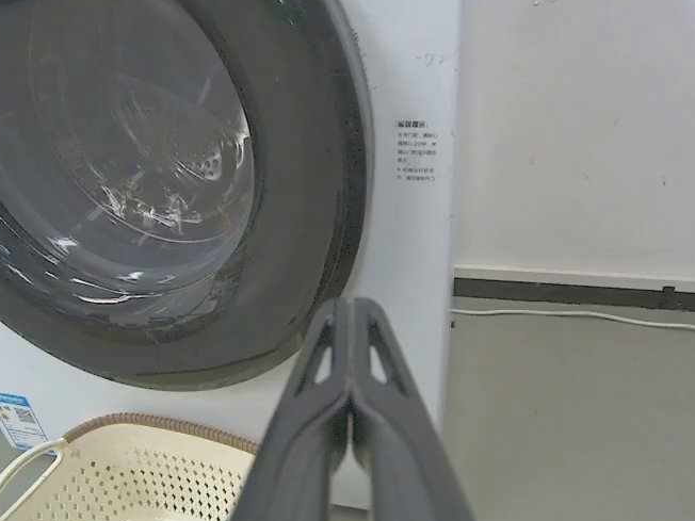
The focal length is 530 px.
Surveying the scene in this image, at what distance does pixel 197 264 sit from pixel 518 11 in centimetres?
63.6

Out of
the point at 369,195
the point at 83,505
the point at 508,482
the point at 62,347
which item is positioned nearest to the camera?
the point at 369,195

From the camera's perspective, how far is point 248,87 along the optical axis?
0.383m

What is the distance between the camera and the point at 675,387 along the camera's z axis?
2.689 ft

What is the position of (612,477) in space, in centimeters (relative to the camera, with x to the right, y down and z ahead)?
(35.2, 29.0, 68.3)

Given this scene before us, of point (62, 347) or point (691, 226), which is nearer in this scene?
point (62, 347)

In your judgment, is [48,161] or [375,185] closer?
[375,185]

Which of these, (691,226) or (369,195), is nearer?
(369,195)

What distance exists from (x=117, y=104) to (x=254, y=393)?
31.9cm

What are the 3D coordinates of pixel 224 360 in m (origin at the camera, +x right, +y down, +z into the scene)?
(-0.118, 0.096, 0.492)

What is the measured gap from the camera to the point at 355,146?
0.360 meters

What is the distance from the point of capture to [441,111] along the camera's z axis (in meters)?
0.382

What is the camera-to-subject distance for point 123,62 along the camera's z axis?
1.483 feet

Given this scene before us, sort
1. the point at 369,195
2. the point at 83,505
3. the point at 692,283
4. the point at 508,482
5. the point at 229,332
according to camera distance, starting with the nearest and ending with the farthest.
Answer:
the point at 369,195 → the point at 229,332 → the point at 83,505 → the point at 508,482 → the point at 692,283

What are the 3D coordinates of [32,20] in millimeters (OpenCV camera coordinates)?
(-272, -207, 449)

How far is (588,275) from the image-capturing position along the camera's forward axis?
0.983 m

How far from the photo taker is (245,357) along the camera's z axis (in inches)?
18.98

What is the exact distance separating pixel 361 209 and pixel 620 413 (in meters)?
0.627

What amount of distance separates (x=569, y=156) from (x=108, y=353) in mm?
771

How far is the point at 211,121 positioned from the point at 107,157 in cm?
12.9

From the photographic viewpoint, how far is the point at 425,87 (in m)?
0.378

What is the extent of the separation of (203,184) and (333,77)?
0.198 m

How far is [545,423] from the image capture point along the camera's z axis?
774mm
